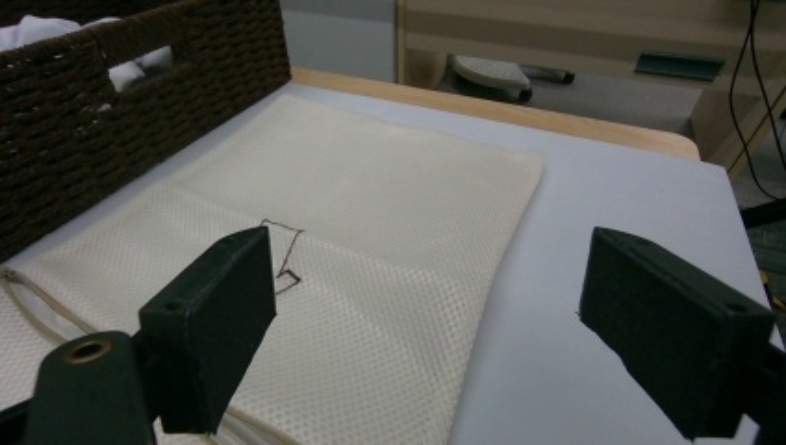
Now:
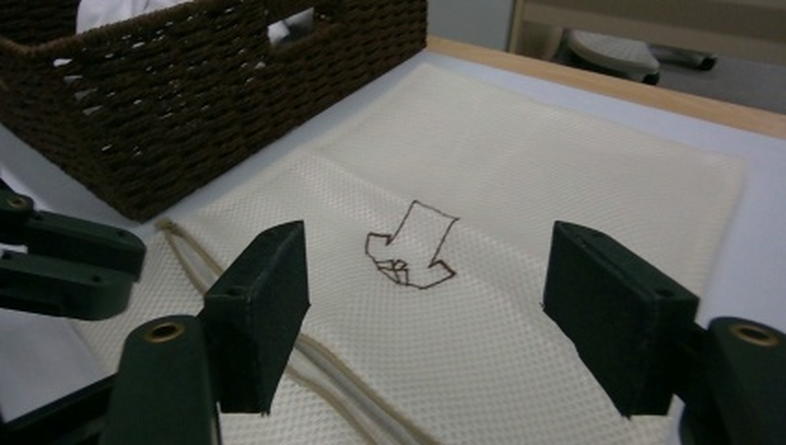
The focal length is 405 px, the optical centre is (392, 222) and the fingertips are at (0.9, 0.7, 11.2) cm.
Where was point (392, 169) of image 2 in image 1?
[247, 194]
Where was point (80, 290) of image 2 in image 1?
out of view
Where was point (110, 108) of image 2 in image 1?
out of view
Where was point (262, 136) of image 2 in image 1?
[117, 175]
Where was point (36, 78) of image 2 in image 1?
out of view
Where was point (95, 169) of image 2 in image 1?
out of view
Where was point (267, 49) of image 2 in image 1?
[111, 91]
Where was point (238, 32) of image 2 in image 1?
[72, 77]
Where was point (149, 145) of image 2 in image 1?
out of view
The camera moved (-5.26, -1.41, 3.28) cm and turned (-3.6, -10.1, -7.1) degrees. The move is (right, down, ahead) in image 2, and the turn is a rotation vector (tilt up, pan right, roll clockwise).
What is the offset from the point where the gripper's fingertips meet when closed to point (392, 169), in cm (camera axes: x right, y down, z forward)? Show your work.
Same point in image 1: (247, 194)
Lens distortion: small
Without the rotation = (247, 194) rotated by (3.6, 10.1, 7.1) degrees = (328, 157)
Shift in x = 328 - 392 = -64 px
Pixels from centre = 328 - 392 = -64 px
Depth = (focal length × move right - pixels from centre × move ahead) / shift = (405 × (-5.26) - (-64) × 3.28) / (-64) = (-2130.3 - (-209.92)) / (-64) = -1920.38 / (-64) = 30.0 cm
Right of the camera = (x - centre x) × depth / focal length = (392 - 392) × 30.0 / 405 = 0.0 cm
Down from the camera = (y - centre y) × depth / focal length = (169 - 222) × 30.0 / 405 = -3.9 cm
Offset = (right, down, depth) - fingertips = (0.0, -3.9, 30.0) - (0.9, 0.7, 11.2) = (-0.9, -4.6, 18.8) cm
If I closed now, would that point be between the fingertips? no
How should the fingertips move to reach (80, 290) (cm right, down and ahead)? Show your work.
Same point in image 1: out of view, so can't triangulate
Depth ≈ 13.9 cm
Right of the camera = (x - centre x) × depth / focal length = (80 - 392) × 13.9 / 405 = -10.7 cm
Down from the camera = (y - centre y) × depth / focal length = (290 - 222) × 13.9 / 405 = 2.3 cm
Offset = (right, down, depth) - fingertips = (-10.7, 2.3, 13.9) - (0.9, 0.7, 11.2) = (-11.6, 1.6, 2.7) cm
If I closed now, would that point be between the fingertips? no
